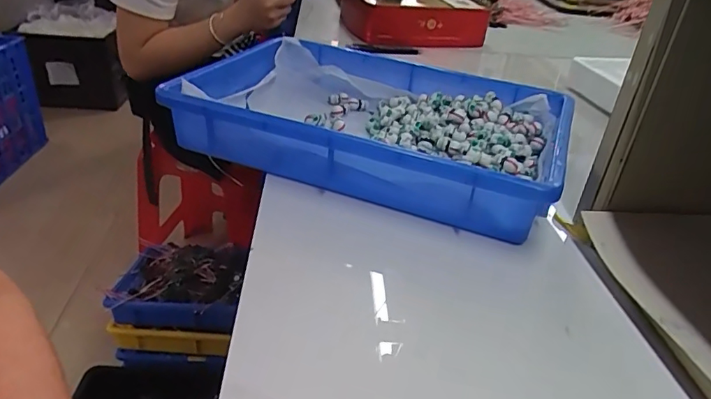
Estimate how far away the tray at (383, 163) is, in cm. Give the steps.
Edges: (157, 87), (563, 187)
Actual size: about 43.8 cm
Apparent size = sqrt((563 - 157)^2 + (187 - 87)^2) = 418 px
Focal length: about 510 px
Distance = focal length * actual size / apparent size = 510 * 43.8 / 418 = 53.4 cm
